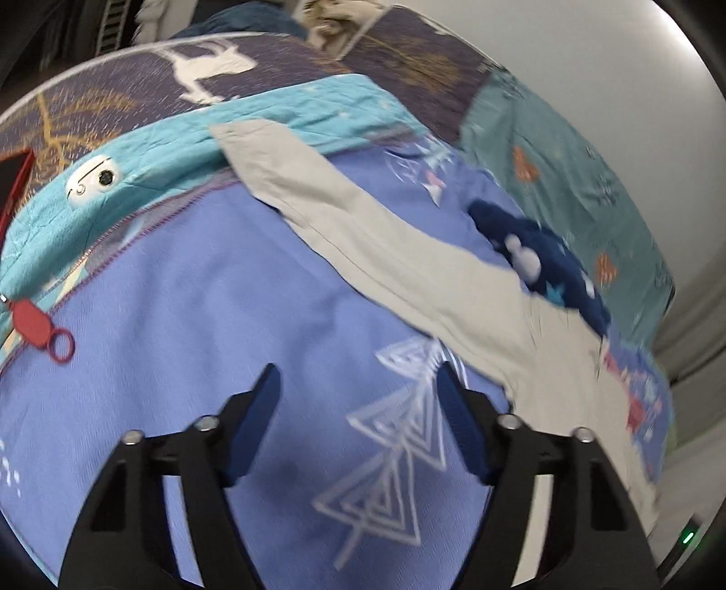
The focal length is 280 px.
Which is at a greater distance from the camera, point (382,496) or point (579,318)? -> point (579,318)
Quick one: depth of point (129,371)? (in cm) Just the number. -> 11.6
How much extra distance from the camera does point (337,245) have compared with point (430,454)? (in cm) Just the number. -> 9.9
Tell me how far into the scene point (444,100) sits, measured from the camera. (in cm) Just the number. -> 81.0
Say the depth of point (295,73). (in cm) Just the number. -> 40.0
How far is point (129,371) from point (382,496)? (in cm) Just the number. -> 17.1
